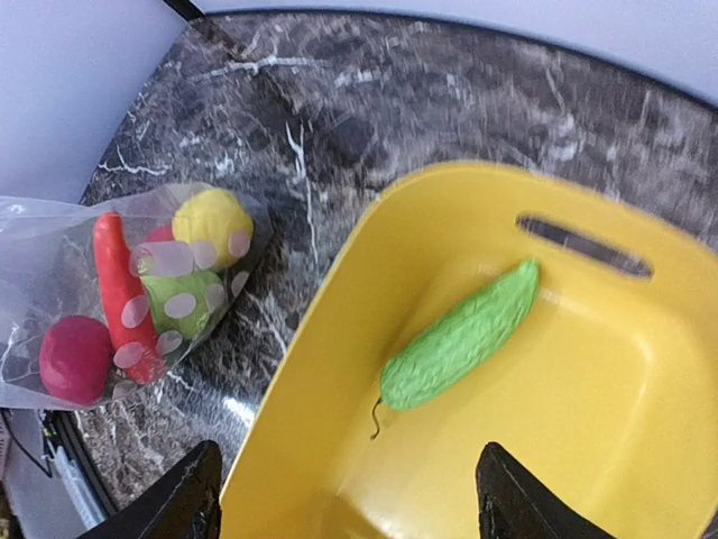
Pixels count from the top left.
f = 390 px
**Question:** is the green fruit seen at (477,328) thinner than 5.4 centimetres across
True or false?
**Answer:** true

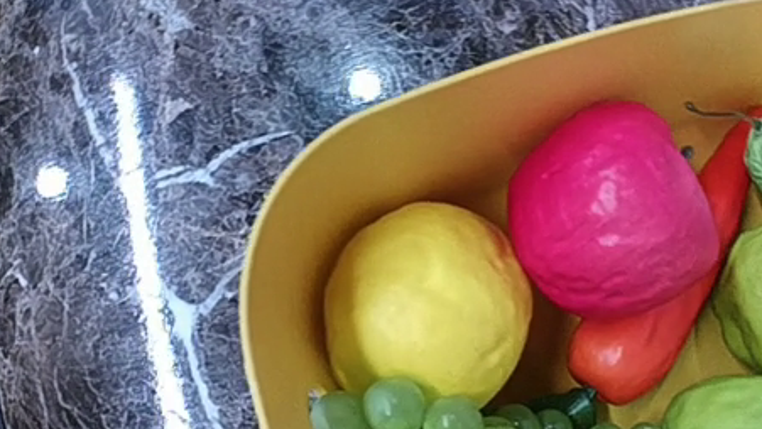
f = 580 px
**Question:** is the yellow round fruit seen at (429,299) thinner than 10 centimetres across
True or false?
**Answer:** true

